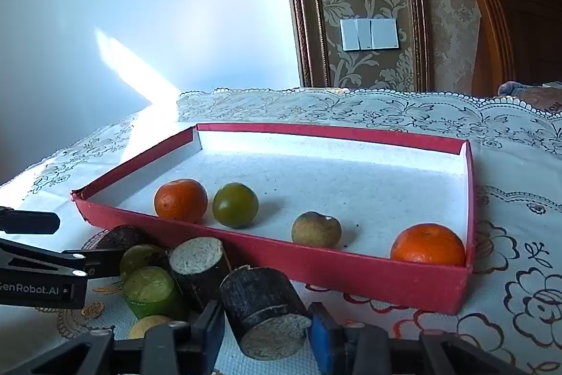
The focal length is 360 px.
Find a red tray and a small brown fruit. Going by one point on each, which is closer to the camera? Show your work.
Red tray: at (337, 265), depth ≈ 18.6 cm
Small brown fruit: at (316, 228), depth ≈ 21.4 cm
Comparison: 18.6 < 21.4
Closer to the camera: red tray
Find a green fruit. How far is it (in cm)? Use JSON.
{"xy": [234, 203], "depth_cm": 25.7}
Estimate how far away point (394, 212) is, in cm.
26.0
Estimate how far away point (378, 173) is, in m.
0.32
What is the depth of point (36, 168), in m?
0.53
